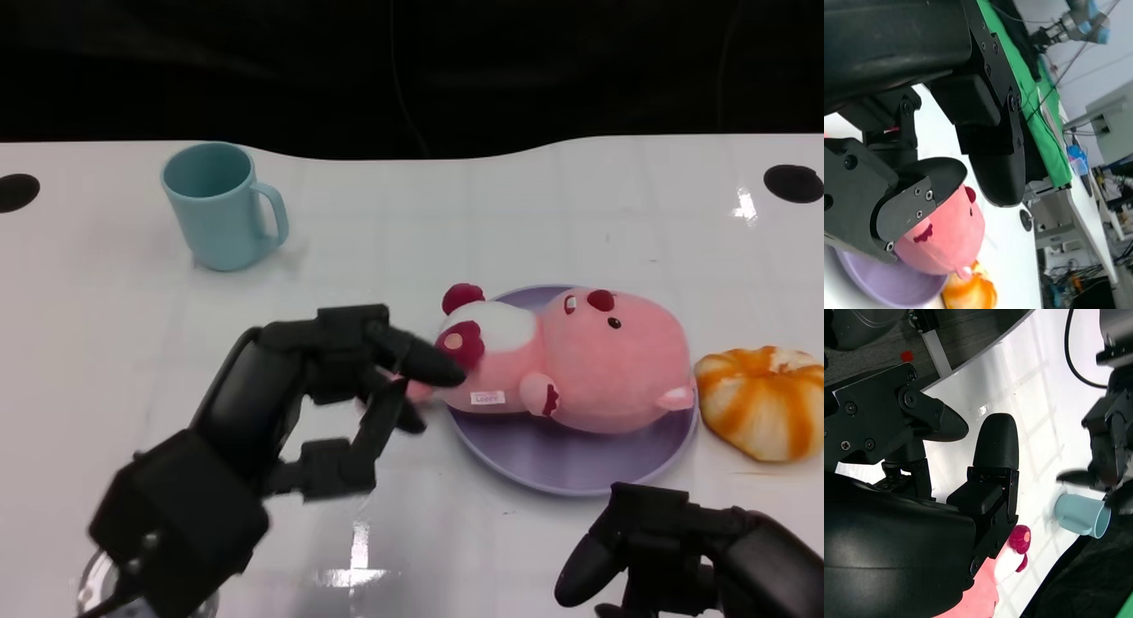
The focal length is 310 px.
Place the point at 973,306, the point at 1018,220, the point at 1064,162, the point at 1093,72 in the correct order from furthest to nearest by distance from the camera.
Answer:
1. the point at 1093,72
2. the point at 1064,162
3. the point at 1018,220
4. the point at 973,306

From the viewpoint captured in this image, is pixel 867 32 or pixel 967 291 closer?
pixel 867 32

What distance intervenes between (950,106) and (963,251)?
229 mm

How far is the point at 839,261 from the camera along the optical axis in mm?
298

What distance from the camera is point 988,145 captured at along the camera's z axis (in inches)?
5.39

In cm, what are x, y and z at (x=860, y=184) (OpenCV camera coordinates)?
(-3.7, 0.9, 9.6)

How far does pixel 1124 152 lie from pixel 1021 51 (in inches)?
27.31

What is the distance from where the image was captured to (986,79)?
0.12 metres

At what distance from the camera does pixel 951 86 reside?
0.387 feet

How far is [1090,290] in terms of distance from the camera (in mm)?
2620

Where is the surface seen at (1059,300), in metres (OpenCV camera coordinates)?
(0.384, 0.691, 1.486)

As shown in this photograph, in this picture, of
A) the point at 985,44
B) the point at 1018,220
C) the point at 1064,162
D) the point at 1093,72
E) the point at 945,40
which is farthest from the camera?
the point at 1093,72

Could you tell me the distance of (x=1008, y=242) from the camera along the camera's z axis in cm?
66.4

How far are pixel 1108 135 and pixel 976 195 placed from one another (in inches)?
44.00

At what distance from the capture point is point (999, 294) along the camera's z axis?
54.3 cm

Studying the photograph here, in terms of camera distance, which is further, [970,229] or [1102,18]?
[1102,18]

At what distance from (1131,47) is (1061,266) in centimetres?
195.4

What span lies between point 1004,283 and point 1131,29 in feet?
5.76

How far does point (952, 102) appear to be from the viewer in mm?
125

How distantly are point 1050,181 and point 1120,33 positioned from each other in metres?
1.22

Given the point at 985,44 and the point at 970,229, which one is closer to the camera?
the point at 985,44

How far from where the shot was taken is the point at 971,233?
0.33 m

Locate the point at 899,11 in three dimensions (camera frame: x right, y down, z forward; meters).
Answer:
(-0.018, -0.033, 0.070)
